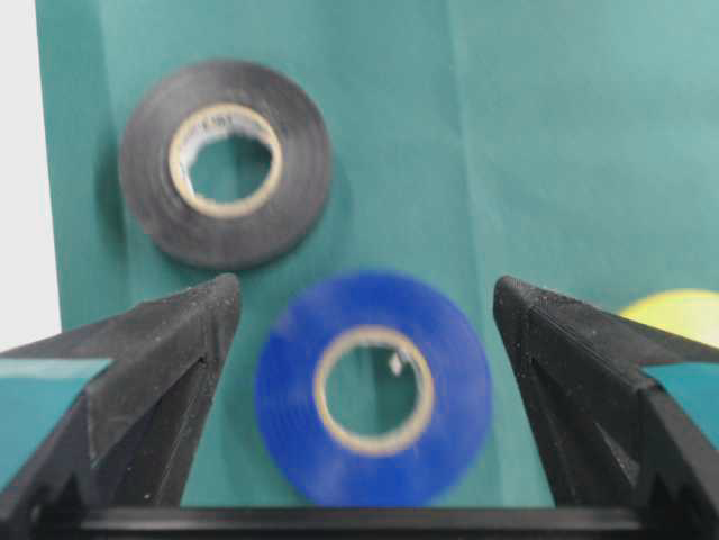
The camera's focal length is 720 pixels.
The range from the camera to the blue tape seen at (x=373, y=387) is 24.0 cm.
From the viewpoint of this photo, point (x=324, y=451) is 21.8 cm away.
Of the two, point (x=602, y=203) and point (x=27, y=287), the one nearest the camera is point (x=27, y=287).
